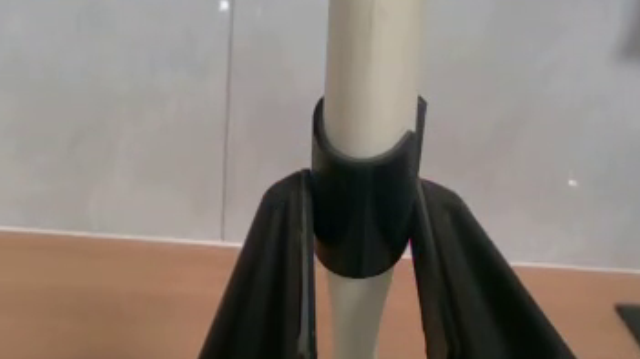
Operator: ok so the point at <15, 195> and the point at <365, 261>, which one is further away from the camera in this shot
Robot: point at <15, 195>
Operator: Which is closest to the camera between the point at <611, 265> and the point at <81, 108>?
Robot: point at <81, 108>
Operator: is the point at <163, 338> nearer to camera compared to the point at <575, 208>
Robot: Yes.
